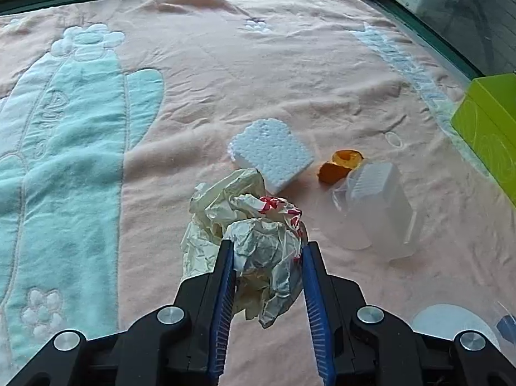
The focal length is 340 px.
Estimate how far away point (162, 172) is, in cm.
28.7
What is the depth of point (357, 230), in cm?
29.9
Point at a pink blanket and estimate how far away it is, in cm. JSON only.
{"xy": [99, 37], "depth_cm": 39.5}
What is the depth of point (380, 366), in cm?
6.2
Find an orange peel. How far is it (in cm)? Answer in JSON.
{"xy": [342, 165], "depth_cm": 30.1}
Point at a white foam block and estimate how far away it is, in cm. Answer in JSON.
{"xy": [272, 148], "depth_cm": 30.2}
